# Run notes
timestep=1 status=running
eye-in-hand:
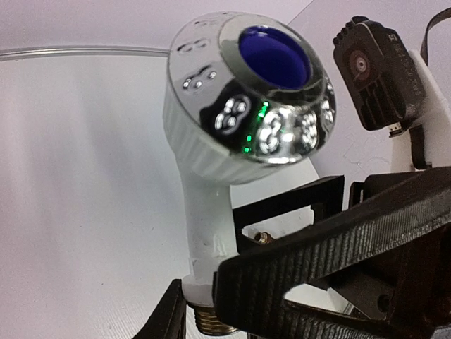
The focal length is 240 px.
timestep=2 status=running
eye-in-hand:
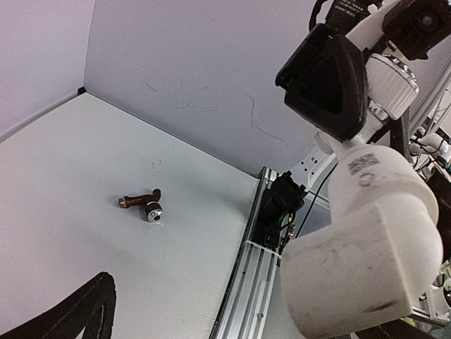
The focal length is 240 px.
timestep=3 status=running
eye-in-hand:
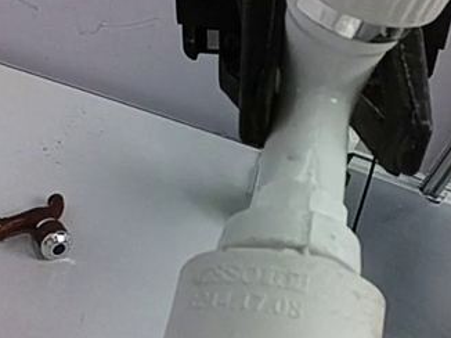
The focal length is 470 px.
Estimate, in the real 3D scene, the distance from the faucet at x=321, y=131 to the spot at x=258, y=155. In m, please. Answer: Around 0.646 meters.
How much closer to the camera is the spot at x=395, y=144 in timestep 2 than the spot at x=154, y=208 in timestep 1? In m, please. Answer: 0.208 meters.
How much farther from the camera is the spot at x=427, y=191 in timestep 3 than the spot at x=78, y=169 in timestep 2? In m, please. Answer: 0.229 meters.
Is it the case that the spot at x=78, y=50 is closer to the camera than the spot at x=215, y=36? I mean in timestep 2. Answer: No.
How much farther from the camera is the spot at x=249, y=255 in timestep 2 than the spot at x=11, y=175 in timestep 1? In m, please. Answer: 0.318 meters.
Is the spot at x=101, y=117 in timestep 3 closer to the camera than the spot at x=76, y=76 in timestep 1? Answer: No.
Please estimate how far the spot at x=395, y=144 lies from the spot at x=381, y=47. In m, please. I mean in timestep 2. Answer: Around 0.081 meters.
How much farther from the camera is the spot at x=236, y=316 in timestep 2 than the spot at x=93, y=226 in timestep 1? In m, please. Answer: 0.153 meters.
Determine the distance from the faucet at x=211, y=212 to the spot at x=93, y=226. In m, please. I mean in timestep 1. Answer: Around 0.241 meters.
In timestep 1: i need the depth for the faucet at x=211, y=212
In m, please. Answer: Around 0.083 meters.
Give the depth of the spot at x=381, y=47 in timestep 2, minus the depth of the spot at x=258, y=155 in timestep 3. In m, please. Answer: -0.606 meters.
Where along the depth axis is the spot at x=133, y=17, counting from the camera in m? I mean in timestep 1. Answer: Around 0.392 meters.
